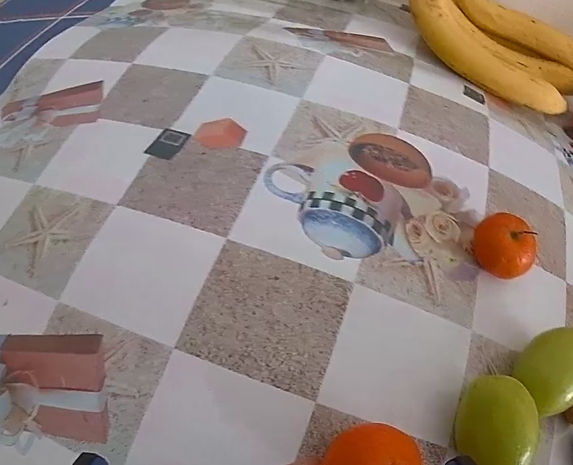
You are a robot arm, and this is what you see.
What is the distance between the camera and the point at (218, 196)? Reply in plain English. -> The distance between the camera and the point at (218, 196) comes out to 8.2 in.
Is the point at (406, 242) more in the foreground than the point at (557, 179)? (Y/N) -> Y
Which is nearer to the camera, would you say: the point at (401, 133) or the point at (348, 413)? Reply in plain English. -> When the point at (401, 133) and the point at (348, 413) are compared by distance to the camera, the closer is the point at (348, 413).
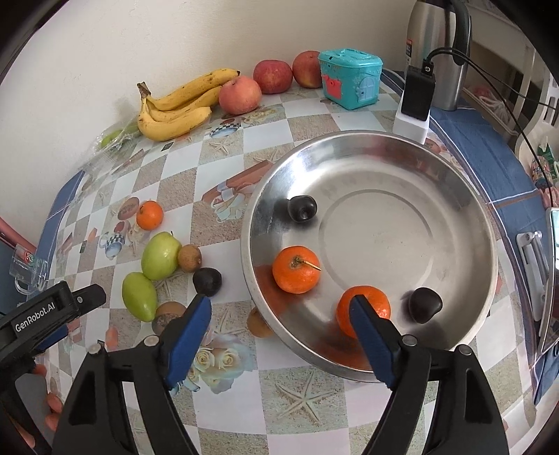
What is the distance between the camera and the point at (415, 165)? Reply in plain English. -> The distance between the camera and the point at (415, 165) comes out to 7.4 in.
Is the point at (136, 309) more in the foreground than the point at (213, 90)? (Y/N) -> Y
